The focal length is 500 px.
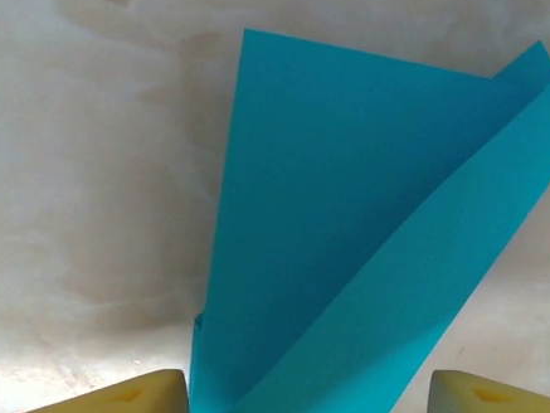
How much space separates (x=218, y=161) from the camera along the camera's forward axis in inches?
4.10

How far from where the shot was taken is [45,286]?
10.6 centimetres

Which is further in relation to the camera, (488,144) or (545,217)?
(545,217)

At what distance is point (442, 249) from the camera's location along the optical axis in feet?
0.281

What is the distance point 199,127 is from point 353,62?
0.110ft

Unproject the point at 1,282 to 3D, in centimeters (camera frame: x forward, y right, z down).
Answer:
(10.4, -5.6, 1.6)

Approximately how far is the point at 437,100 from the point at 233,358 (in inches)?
2.54

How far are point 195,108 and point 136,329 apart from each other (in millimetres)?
49

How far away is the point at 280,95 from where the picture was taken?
94 mm

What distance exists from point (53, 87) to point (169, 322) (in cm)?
5.4

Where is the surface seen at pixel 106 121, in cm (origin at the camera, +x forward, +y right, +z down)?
(10.0, -3.3, -1.7)

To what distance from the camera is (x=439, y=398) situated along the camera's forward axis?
85 mm

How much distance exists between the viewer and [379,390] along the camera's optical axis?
8.7 centimetres

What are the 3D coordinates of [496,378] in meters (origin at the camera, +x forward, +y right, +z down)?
(0.125, 0.058, 0.045)

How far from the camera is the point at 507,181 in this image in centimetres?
8.7

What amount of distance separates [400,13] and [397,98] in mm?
21

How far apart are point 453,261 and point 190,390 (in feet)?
0.191

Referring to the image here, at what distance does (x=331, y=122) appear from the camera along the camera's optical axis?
0.094 meters

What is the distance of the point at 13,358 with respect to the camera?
0.355ft

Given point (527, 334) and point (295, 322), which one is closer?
point (295, 322)
